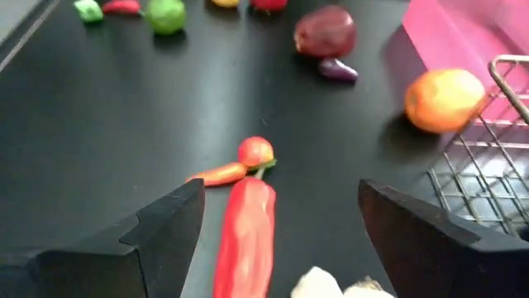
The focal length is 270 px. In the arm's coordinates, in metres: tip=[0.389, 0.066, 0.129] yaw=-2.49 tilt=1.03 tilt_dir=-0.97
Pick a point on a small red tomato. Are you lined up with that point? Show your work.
Small red tomato: pixel (256, 151)
Spot straight below the gripper: (266, 262)
Error right in the picture ≈ -0.009 m
Error up in the picture ≈ 0.096 m
Picture right, in the arm's axes = (cos(yaw), sin(yaw)) = (cos(-2.49), sin(-2.49)) = (-0.795, -0.606)
Picture up, in the arm's axes = (-sin(yaw), cos(yaw)) = (0.606, -0.795)
Move = error right · picture right + error up · picture up = -0.009 · (-0.795, -0.606) + 0.096 · (0.606, -0.795) = (0.065, -0.071) m
Goal = tip + move = (0.389, 0.066) + (0.065, -0.071) = (0.454, -0.005) m
Distance to move = √(0.065² + (-0.071)²) = 0.096 m
Lined up (within 0.02 m)? 0.096 ≥ 0.02, so no
